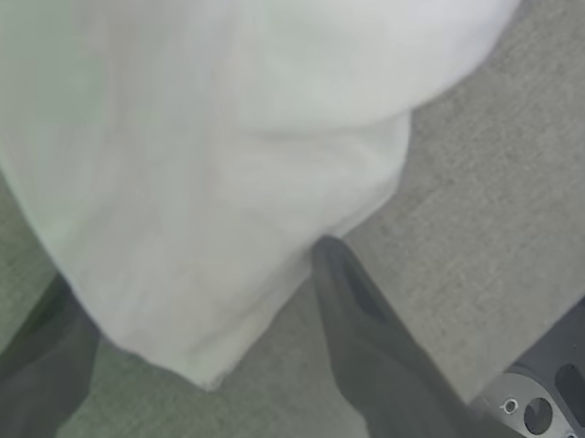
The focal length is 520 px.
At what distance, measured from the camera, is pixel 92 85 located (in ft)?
0.276

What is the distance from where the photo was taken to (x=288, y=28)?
0.090 m

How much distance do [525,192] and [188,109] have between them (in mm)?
79

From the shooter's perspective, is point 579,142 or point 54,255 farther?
point 579,142

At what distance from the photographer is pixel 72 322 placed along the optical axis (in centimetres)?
7.6

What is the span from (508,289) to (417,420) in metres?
0.073

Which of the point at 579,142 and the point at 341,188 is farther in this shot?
the point at 579,142

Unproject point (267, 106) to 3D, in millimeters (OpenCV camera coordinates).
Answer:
(-5, -20, 92)

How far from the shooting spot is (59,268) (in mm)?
87

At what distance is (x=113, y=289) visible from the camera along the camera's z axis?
90 mm

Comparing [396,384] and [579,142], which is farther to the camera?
[579,142]

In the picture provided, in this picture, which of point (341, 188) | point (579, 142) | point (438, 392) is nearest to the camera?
point (438, 392)

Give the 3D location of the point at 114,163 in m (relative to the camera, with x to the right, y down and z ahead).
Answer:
(-0.031, -0.010, 0.088)

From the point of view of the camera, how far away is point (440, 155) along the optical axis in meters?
0.109

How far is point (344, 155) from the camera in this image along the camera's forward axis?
10.0 centimetres

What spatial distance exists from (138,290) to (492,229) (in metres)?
0.081

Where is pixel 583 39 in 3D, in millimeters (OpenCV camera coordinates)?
(62, -39, 115)

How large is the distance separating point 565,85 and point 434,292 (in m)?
0.053

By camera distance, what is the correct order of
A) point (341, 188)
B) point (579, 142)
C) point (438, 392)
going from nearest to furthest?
point (438, 392) < point (341, 188) < point (579, 142)

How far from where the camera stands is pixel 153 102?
8.7 cm

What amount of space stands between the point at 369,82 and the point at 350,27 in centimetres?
1.1

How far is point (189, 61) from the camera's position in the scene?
0.287 feet

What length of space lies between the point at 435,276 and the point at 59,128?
0.279ft
